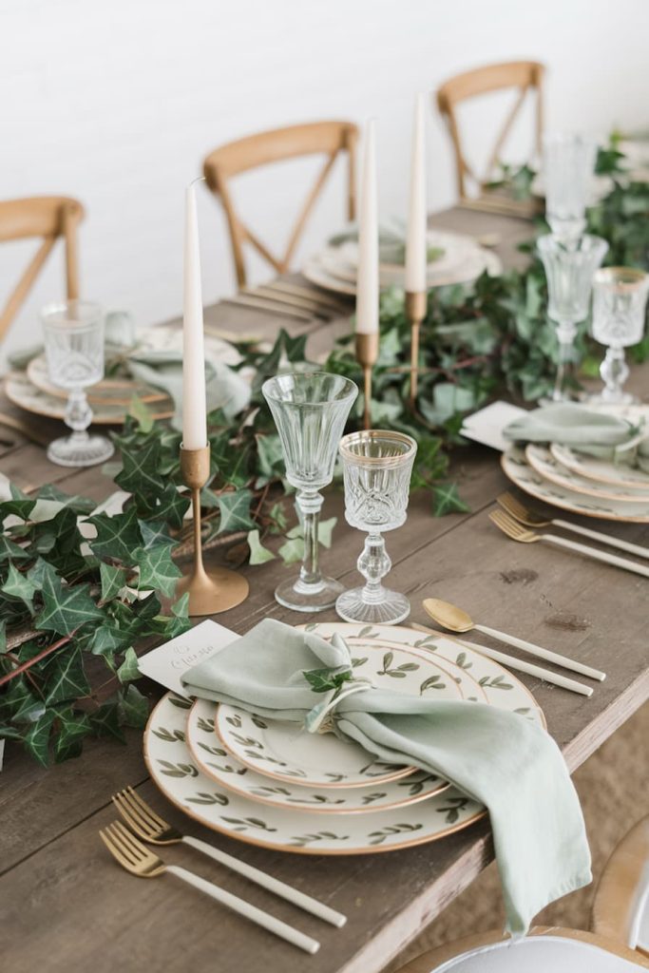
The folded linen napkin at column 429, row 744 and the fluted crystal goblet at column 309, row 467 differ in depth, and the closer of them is the folded linen napkin.
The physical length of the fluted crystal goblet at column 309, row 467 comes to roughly 19.7 cm.
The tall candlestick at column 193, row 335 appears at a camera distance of 144.6 cm.
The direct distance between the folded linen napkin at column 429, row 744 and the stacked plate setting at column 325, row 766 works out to 7.5 cm.
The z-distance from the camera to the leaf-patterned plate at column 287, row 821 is 126.1 cm.
